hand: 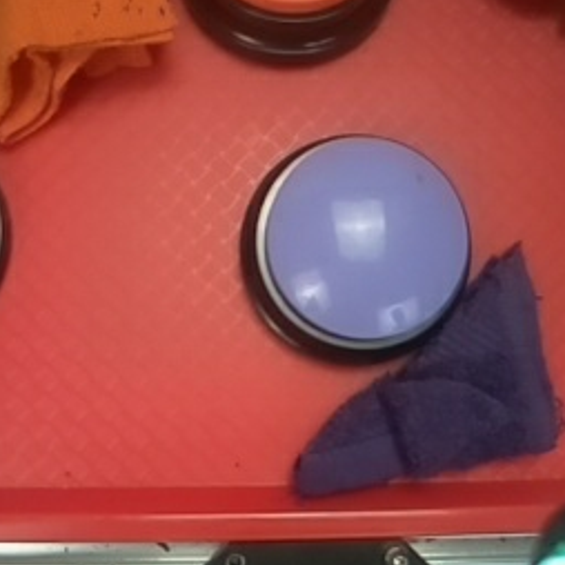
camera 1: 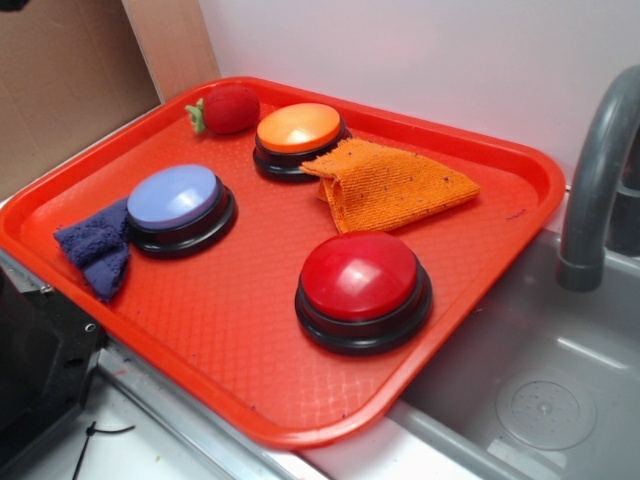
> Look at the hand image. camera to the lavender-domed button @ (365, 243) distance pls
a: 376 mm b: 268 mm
b
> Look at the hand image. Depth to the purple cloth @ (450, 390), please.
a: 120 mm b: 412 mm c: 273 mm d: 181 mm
c
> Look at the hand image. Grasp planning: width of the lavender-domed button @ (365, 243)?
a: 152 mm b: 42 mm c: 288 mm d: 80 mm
d
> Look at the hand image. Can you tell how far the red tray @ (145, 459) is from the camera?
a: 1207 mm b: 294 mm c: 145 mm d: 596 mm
b
